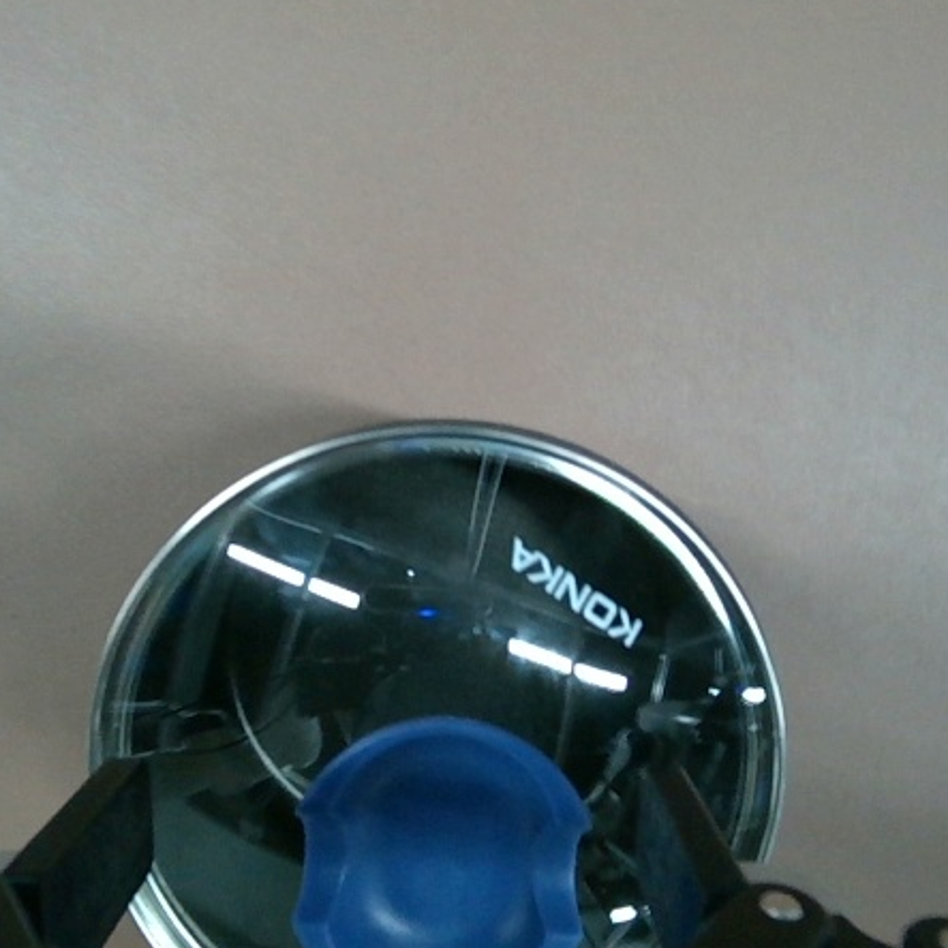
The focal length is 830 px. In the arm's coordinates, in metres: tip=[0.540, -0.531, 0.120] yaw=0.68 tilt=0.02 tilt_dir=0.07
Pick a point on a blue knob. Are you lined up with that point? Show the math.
Blue knob: at (441, 865)
Going straight down, the gripper lands at: (395, 812)
Error right in the picture: about 0.010 m
Error up in the picture: about -0.008 m
Picture right, in the arm's axes = (cos(yaw), sin(yaw)) = (cos(0.68), sin(0.68)) = (0.778, 0.629)
Picture up, in the arm's axes = (-sin(yaw), cos(yaw)) = (-0.629, 0.778)
Move = error right * picture right + error up * picture up = 0.010 * (0.778, 0.629) + (-0.008) * (-0.629, 0.778) = (0.013, 0.000) m
New position = tip + move = (0.540, -0.531) + (0.013, 0.000) = (0.553, -0.531) m
Distance to move = sqrt(0.013^2 + 0.000^2) = 0.013 m
Lined up (within 0.02 m)? 0.013 < 0.02, so yes
